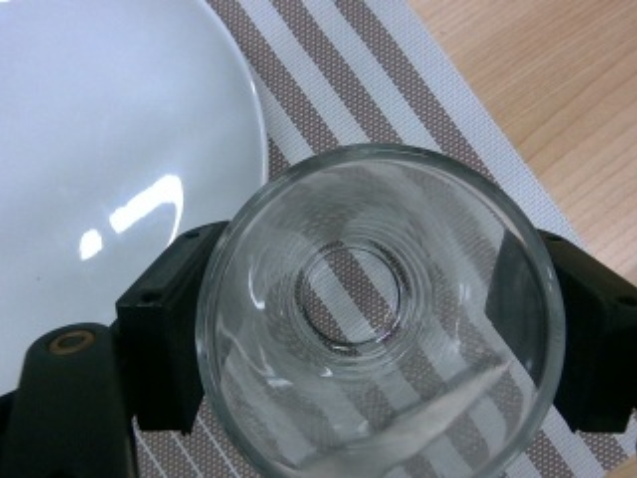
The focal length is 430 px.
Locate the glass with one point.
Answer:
[383,319]

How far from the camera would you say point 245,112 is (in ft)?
0.555

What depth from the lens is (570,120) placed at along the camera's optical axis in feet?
0.598

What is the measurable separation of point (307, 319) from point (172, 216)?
7.1 cm

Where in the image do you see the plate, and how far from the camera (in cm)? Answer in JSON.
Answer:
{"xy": [54, 180], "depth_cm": 18.5}

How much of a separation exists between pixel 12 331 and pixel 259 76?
0.149 metres

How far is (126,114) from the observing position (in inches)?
7.25

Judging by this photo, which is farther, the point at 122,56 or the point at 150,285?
the point at 122,56

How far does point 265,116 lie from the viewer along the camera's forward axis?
0.615ft

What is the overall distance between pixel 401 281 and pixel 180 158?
0.104m

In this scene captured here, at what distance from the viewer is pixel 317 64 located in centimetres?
18.7

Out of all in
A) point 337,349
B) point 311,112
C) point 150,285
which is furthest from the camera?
point 311,112

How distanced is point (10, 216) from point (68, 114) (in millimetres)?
50

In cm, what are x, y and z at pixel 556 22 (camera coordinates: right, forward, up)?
(10.4, 18.5, 9.4)

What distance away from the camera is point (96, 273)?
7.15 inches

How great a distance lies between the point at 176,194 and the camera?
7.12 inches

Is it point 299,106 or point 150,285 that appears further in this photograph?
point 299,106

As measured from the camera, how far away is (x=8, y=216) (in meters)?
0.185

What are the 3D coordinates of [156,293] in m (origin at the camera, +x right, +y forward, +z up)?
(-0.027, 0.074, -0.009)
